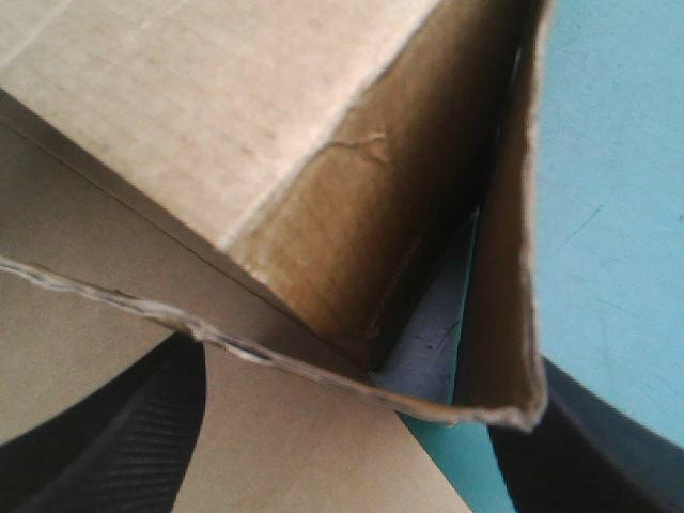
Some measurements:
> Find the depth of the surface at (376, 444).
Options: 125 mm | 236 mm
236 mm
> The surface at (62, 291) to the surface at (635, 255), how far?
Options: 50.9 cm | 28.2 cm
28.2 cm
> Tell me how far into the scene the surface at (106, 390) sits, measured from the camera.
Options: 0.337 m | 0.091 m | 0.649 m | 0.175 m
0.091 m
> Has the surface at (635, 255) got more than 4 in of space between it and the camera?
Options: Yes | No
Yes
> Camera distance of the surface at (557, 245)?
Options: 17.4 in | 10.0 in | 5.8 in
10.0 in
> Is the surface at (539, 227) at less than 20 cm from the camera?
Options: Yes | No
No
